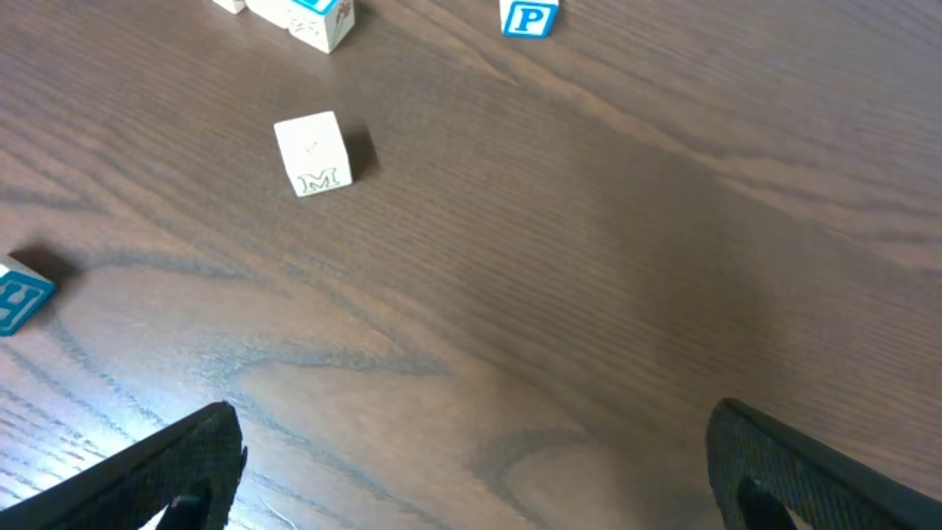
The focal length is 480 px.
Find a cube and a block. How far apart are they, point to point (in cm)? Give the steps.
Cube: pixel (331, 27), depth ≈ 27.5 cm
Block: pixel (312, 146), depth ≈ 23.8 cm
Offset across the image ≈ 7.9 cm
Depth offset = 27.5 − 23.8 = 3.7 cm
Distance = √(offset across the image² + depth offset²) = √(7.9² + 3.7²) = 8.7 cm
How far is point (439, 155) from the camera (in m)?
0.279
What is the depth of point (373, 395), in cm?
23.6
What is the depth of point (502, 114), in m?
0.294
